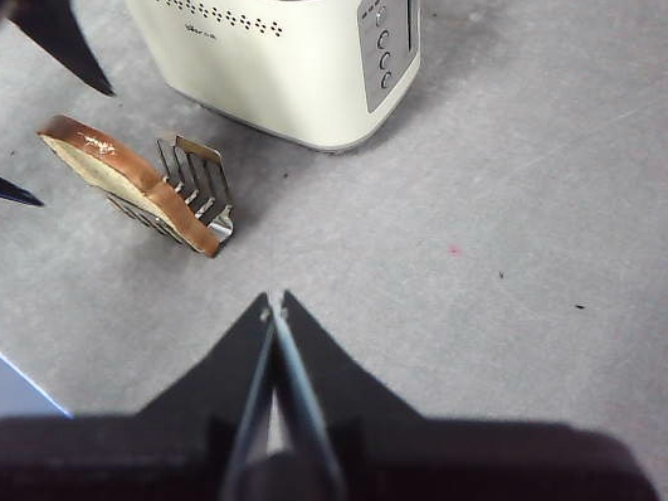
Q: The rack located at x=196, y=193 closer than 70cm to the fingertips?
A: Yes.
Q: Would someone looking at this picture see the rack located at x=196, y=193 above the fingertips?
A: Yes.
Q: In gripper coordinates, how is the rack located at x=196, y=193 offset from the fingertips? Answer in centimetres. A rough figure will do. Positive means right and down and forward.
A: -7, 11, 37
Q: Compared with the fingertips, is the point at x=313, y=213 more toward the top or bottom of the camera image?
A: Top.
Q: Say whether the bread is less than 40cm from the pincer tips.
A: Yes.
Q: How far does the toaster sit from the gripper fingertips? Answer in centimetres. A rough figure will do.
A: 30
